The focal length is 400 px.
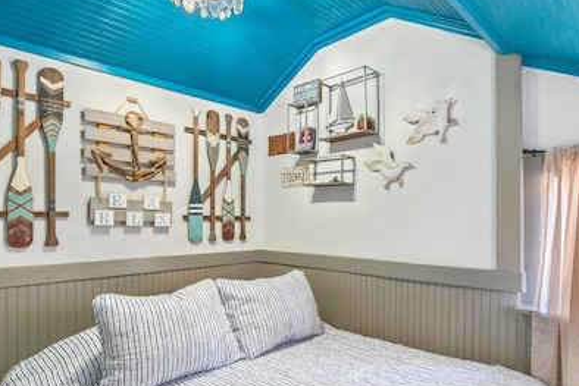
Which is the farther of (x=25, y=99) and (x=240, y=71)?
(x=240, y=71)

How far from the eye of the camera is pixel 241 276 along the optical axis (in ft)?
9.86

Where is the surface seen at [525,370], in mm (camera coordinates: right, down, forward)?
(1159, 872, 1789)

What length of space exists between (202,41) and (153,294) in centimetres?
155

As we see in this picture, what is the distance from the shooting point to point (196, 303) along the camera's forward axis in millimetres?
1985

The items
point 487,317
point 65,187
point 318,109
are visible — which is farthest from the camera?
point 318,109

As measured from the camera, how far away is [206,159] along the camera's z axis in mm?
2863

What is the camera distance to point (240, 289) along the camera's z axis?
2217 millimetres

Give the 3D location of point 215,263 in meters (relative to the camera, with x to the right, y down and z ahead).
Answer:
(-0.49, 0.50, 2.84)

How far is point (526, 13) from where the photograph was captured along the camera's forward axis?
151 centimetres

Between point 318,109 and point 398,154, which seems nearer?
point 398,154

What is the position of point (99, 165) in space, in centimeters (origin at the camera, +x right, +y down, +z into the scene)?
(-103, -14, 240)

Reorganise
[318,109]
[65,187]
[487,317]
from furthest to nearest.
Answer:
[318,109]
[65,187]
[487,317]

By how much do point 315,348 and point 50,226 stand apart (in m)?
1.53

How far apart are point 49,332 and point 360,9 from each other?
8.17 feet

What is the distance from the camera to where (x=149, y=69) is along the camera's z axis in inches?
103

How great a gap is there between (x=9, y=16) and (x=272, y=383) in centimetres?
210

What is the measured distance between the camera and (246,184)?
3.10 metres

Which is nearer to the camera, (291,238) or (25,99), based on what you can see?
(25,99)

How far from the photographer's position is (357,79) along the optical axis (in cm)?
260

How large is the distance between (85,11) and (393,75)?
164 cm

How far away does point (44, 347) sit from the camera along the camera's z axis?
2.21m

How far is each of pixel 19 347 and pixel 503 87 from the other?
275cm
